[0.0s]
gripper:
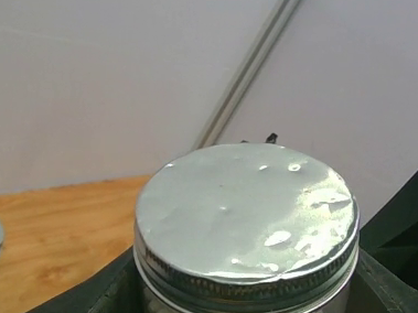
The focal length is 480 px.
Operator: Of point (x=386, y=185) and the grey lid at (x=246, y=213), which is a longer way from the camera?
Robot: It would be point (x=386, y=185).
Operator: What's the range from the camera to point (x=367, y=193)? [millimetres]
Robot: Somewhere near 798 millimeters.
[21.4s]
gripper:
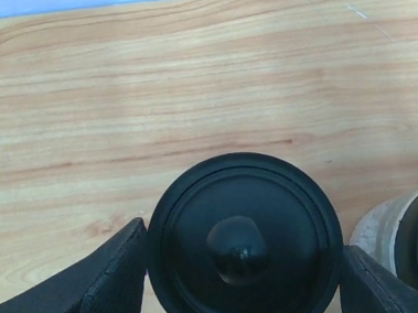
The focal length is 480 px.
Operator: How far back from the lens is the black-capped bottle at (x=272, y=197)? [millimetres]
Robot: It's 131 millimeters away.
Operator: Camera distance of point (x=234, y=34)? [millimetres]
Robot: Point (x=234, y=34) sits about 283 millimeters away.
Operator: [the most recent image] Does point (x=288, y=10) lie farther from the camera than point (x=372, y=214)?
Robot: yep
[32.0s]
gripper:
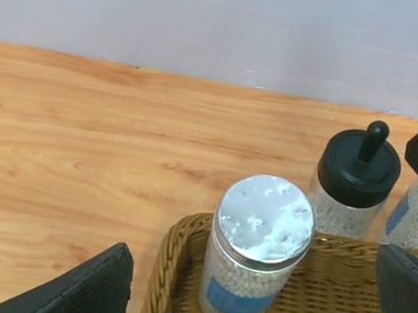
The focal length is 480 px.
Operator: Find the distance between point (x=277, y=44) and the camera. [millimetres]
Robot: Its depth is about 505 millimeters.
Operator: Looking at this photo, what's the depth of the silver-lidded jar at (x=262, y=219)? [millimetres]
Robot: It's roughly 266 millimeters from the lens.
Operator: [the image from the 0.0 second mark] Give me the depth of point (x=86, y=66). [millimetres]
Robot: I'd say 639 millimeters.
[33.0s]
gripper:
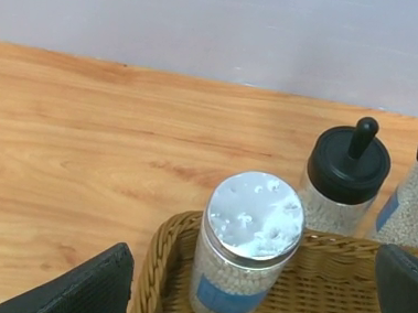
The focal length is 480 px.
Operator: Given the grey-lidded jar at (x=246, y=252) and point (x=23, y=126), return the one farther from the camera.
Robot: Farther: point (x=23, y=126)
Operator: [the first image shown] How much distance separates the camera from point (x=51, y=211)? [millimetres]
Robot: Somewhere near 688 millimeters.
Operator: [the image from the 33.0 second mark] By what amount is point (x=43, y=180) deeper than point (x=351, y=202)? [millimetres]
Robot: About 100 millimeters further away.
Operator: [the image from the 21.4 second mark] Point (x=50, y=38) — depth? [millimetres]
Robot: 292 millimeters from the camera.
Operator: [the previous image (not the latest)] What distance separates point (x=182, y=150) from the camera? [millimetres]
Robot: 496 millimeters from the camera.
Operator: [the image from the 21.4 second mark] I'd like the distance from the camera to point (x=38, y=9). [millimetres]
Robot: Point (x=38, y=9) sits about 293 millimeters away.
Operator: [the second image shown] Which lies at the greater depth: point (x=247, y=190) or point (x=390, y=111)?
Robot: My answer is point (x=390, y=111).
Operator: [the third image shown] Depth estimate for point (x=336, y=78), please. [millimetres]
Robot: 523 millimeters, roughly.
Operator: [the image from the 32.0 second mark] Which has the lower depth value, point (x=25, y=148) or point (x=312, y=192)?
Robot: That's point (x=312, y=192).
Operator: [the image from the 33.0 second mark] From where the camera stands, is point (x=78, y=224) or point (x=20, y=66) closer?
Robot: Point (x=78, y=224) is closest.
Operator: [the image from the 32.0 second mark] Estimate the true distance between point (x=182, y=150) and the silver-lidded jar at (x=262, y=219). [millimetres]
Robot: I get 240 millimeters.
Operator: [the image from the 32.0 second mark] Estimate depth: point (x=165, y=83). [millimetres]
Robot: Looks like 551 millimeters.
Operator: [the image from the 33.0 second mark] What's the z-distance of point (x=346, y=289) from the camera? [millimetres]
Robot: 401 millimeters from the camera.
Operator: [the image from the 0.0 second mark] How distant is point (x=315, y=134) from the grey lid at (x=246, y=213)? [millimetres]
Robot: The distance is about 755 millimeters.
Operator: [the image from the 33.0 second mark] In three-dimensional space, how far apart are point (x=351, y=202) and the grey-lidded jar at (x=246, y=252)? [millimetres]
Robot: Around 142 millimeters.
